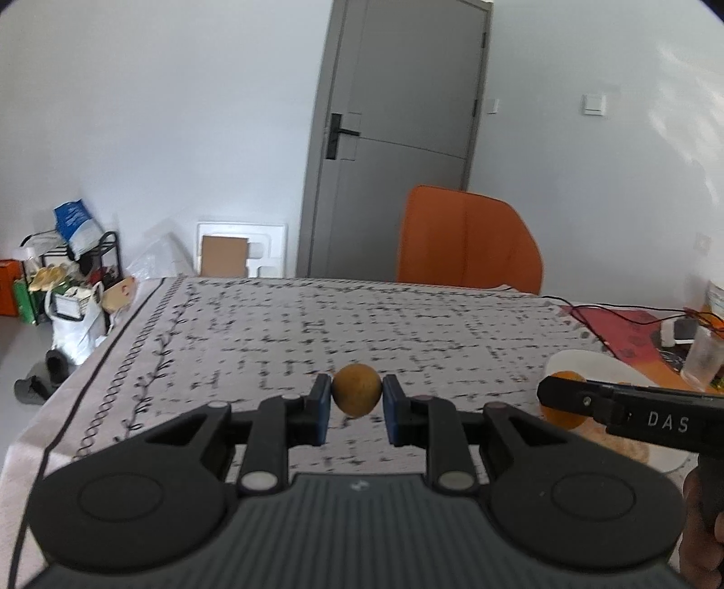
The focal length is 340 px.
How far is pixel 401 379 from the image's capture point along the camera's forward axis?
317 mm

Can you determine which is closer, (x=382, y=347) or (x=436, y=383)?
(x=436, y=383)

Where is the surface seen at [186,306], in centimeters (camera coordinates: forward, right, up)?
(38.7, -21.8, -0.4)

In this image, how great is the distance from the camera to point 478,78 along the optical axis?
148.3 cm

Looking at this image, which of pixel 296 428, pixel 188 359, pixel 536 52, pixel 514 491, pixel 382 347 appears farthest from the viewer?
pixel 536 52

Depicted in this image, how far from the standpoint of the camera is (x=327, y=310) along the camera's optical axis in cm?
43.3

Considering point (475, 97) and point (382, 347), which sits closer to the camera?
point (382, 347)

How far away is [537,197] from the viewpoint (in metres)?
1.214

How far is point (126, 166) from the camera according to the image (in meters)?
1.307

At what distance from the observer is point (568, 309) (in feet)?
1.795

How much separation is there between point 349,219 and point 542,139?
1.026 m

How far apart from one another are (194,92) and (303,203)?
2.686 ft

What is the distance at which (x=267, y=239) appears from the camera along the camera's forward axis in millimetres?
1632

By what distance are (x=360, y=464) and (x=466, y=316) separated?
30.6 cm

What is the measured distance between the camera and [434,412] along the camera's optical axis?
0.307 ft

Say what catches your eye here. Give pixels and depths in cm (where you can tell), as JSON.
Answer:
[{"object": "red mat", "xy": [620, 324], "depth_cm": 57.7}, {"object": "grey door", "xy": [398, 136], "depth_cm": 156.2}, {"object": "plate", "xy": [584, 363], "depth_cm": 33.7}, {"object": "small yellow-brown fruit", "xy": [356, 388], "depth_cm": 13.4}, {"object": "orange chair", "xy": [469, 238], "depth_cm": 86.4}, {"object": "clear cup", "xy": [704, 358]}]

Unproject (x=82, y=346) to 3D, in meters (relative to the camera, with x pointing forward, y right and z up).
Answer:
(1.151, -1.277, -0.202)

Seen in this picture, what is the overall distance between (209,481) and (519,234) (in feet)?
3.200
